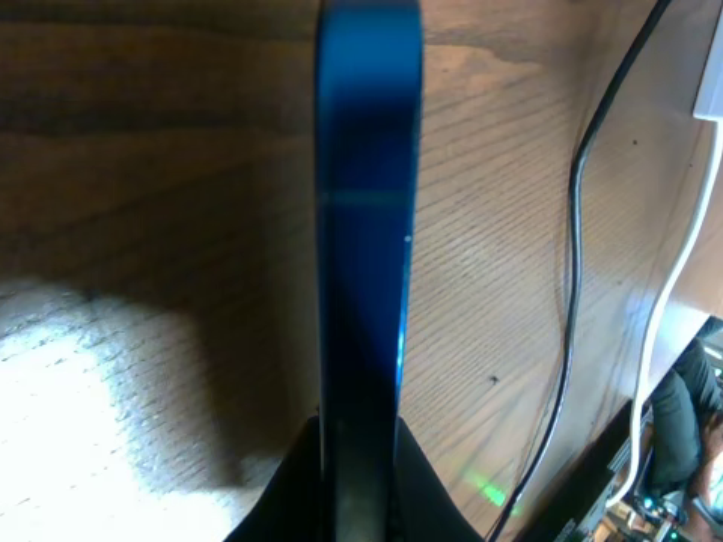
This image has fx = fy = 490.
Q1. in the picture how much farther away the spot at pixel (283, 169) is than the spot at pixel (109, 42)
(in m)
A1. 0.034 metres

